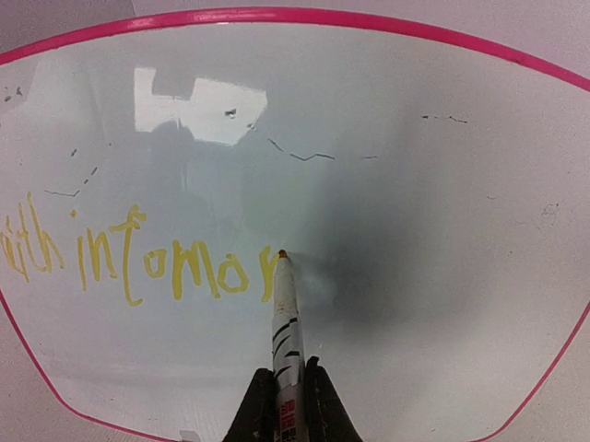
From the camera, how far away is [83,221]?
133 mm

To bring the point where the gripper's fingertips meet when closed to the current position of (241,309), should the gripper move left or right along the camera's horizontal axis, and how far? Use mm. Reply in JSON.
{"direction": "left", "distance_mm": 25}

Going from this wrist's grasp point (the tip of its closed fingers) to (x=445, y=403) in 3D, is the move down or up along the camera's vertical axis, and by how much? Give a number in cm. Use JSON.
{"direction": "down", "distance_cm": 7.9}

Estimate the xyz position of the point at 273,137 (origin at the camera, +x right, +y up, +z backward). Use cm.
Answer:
(-0.5, 3.2, -11.5)

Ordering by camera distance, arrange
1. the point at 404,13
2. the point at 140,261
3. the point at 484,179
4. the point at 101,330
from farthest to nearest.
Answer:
the point at 101,330 > the point at 140,261 > the point at 484,179 > the point at 404,13

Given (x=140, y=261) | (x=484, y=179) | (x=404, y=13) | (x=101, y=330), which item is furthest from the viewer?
(x=101, y=330)

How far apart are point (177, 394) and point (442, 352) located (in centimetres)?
17.2

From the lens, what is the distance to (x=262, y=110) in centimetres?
11.1

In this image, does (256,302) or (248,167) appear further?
(256,302)

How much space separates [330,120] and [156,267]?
10.2cm

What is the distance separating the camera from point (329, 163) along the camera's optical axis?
0.389 feet

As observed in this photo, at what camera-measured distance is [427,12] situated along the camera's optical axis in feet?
0.301

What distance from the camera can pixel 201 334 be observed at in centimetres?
15.9

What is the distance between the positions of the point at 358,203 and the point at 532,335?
160 millimetres

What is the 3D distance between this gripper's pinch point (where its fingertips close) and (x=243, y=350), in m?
0.075

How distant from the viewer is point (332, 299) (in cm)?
14.5

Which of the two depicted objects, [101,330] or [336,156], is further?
[101,330]

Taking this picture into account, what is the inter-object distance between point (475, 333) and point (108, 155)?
0.690 feet

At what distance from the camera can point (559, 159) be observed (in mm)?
112

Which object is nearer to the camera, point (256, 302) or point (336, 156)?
point (336, 156)

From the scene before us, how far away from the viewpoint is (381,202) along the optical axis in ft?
0.408

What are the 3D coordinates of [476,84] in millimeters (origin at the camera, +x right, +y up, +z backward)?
(74, 55, -102)

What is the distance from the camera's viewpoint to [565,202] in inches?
4.75

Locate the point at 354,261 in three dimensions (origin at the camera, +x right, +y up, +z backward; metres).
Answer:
(0.029, -0.017, -0.136)

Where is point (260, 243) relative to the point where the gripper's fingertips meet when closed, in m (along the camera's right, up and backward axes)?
(-0.014, 0.043, -0.040)

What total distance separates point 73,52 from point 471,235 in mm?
193

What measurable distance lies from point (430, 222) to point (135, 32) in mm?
143
